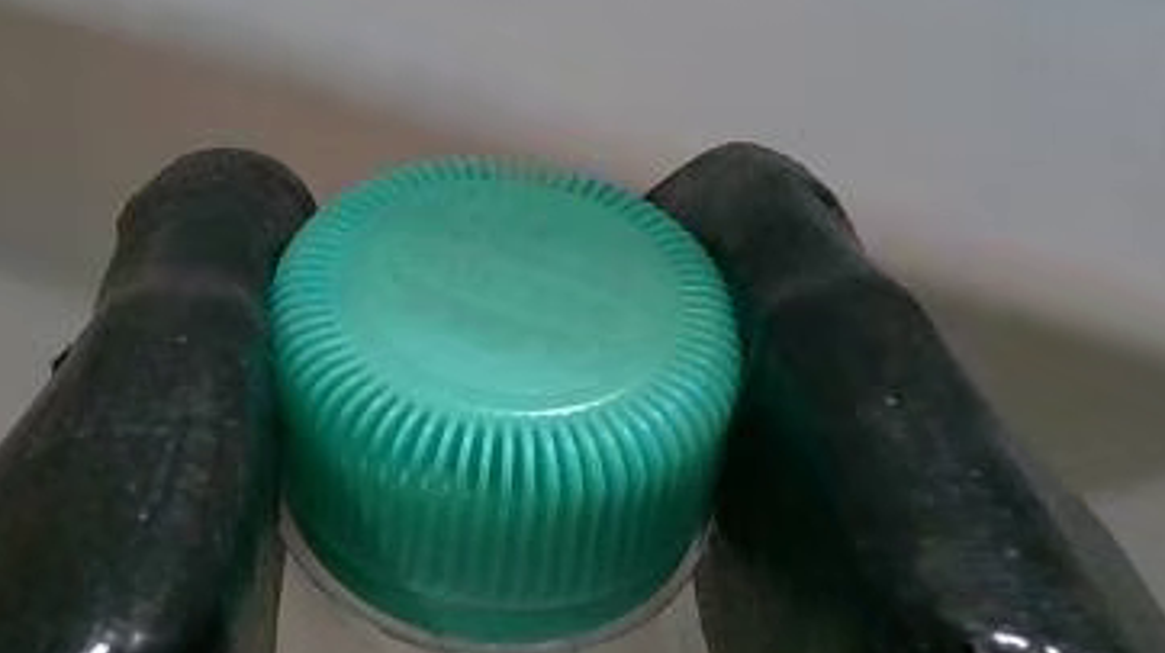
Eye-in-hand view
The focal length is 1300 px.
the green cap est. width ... 2.6 cm
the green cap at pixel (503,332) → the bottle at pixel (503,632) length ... 1.8 cm
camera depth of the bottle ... 7.7 cm
